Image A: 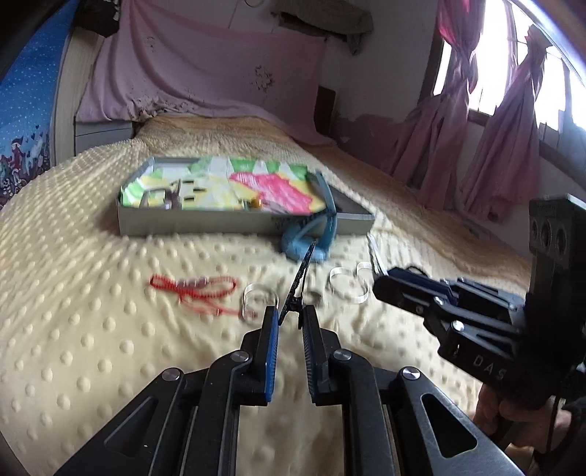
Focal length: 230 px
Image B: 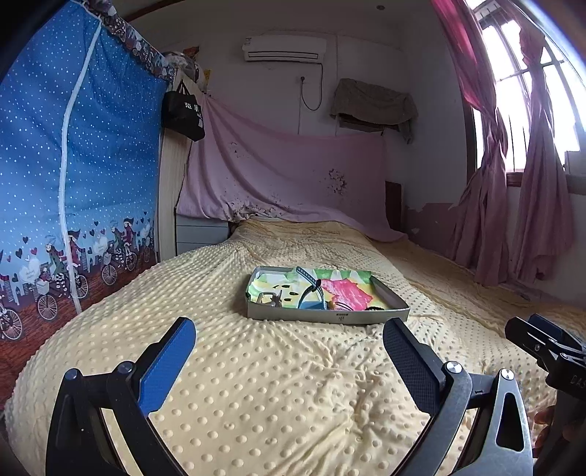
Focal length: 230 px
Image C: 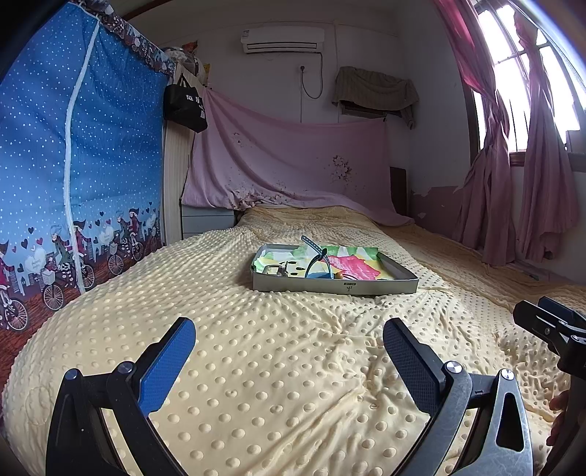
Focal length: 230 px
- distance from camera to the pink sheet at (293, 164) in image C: 70.7 in.
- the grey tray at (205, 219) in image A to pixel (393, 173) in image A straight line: 46.2 in.
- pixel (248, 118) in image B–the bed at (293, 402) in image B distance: 82.2 in.
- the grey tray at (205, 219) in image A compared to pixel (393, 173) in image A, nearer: The grey tray at (205, 219) in image A.
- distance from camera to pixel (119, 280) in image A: 5.6 in.
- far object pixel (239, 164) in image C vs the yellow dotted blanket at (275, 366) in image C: Pixel (239, 164) in image C.
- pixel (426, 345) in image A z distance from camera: 7.0 in.
